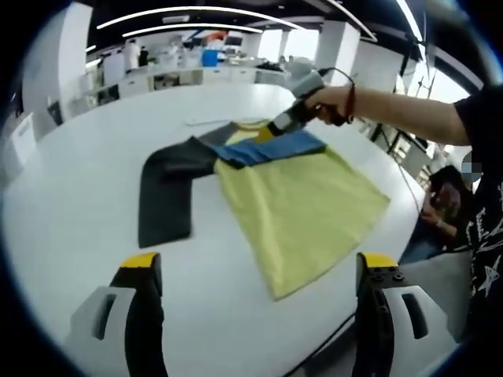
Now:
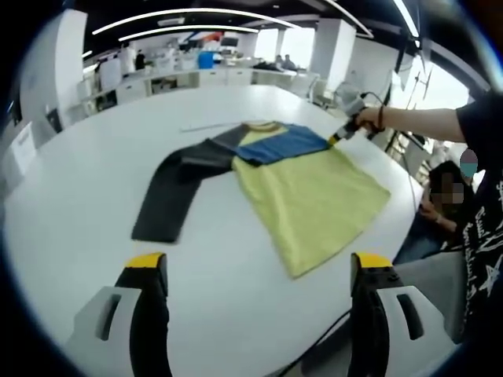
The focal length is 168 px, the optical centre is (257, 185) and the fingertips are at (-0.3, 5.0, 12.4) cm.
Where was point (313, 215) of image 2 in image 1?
[302, 224]
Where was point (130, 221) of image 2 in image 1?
[125, 220]
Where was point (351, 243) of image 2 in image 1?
[345, 257]
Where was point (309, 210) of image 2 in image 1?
[298, 219]
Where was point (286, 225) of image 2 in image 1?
[270, 236]
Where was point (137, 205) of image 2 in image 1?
[132, 202]
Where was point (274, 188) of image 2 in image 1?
[259, 193]
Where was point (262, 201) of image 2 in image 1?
[244, 209]
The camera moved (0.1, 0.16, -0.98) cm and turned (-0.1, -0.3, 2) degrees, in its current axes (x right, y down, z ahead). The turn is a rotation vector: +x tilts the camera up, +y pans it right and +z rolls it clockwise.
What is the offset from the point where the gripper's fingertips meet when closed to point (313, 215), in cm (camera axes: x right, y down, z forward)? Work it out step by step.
Match in image 1: (302, 224)
Lens distortion: small
With the camera's turn undone = (302, 224) rotated by (0.1, 0.3, -2) degrees = (304, 222)
Shift in x = 304 - 313 = -9 px, too small to triangulate
Depth ≈ 28.1 cm
Right of the camera ≈ 9.8 cm
Down from the camera ≈ 5.4 cm
From the fingertips = (right, down, depth) - fingertips = (9.8, 5.4, 28.1) - (-0.3, 5.0, 12.4) = (10.1, 0.4, 15.7) cm
Between the fingers? no
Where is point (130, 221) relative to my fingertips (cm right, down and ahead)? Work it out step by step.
Match in image 1: (125, 220)
Lens distortion: too large to triangulate
Depth ≈ 21.5 cm
Right of the camera ≈ -21.2 cm
Down from the camera ≈ 6.1 cm
From the fingertips = (right, down, depth) - fingertips = (-21.2, 6.1, 21.5) - (-0.3, 5.0, 12.4) = (-20.9, 1.1, 9.1) cm
Between the fingers? no
